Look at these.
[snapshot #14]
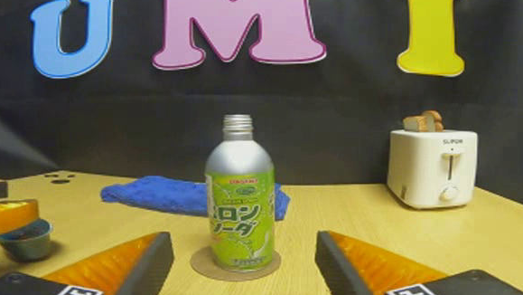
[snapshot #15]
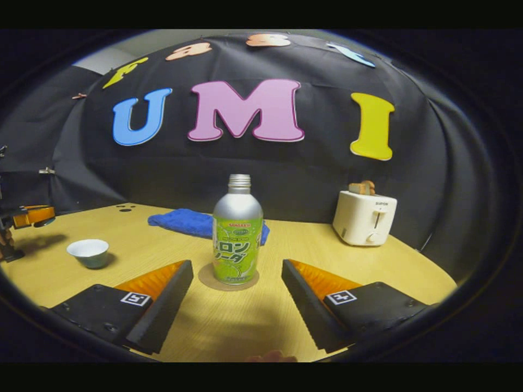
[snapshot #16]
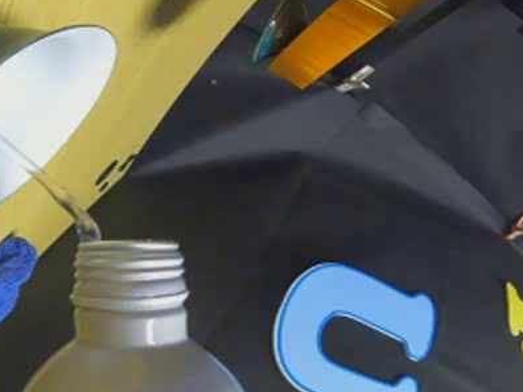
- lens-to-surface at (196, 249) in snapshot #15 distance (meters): 0.352
